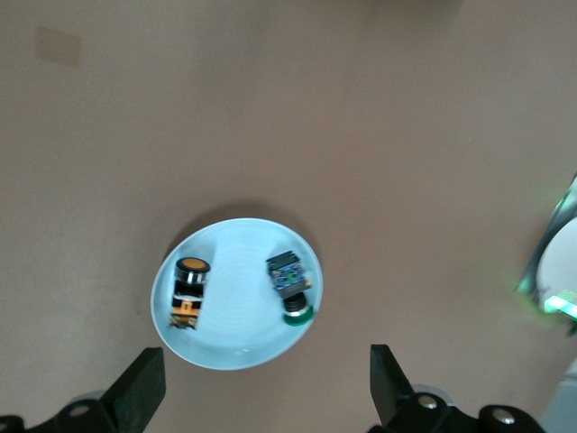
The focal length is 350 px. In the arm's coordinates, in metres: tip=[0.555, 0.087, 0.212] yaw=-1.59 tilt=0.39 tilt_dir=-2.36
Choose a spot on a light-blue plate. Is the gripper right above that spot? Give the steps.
Light-blue plate: at (241, 333)
Spot straight below the gripper: (221, 212)
Gap right in the image ≈ 0.010 m
Gap up in the image ≈ -0.151 m
Image right, in the arm's axes = (cos(yaw), sin(yaw)) = (cos(-1.59), sin(-1.59)) = (-0.019, -1.000)
Image up, in the arm's axes = (-sin(yaw), cos(yaw)) = (1.000, -0.019)
Move = gap right · image right + gap up · image up = 0.010 · (-0.019, -1.000) + (-0.151) · (1.000, -0.019) = (-0.151, -0.007) m
Target = tip + move = (0.555, 0.087) + (-0.151, -0.007) = (0.404, 0.080) m
Length of the move = √((-0.151)² + (-0.007)²) = 0.151 m
Lined up (within 0.02 m)? 0.151 ≥ 0.02, so no
